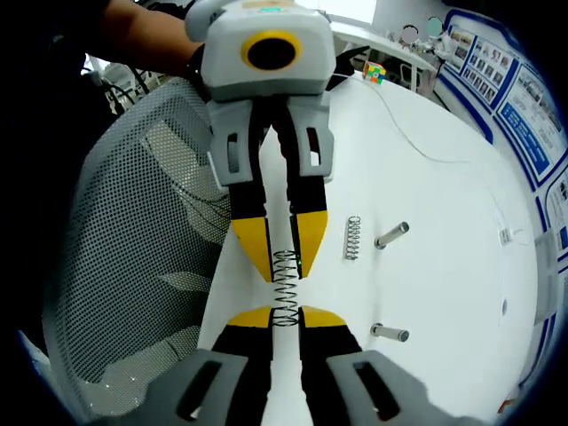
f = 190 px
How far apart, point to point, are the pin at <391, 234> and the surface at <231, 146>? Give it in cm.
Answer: Roughly 17.5 centimetres.
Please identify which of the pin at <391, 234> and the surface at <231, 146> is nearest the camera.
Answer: The surface at <231, 146> is nearer.
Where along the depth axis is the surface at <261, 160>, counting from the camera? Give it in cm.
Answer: Depth: 26.3 centimetres.
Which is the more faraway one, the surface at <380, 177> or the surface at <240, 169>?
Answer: The surface at <380, 177>.
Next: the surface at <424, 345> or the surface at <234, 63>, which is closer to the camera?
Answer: That's the surface at <234, 63>.
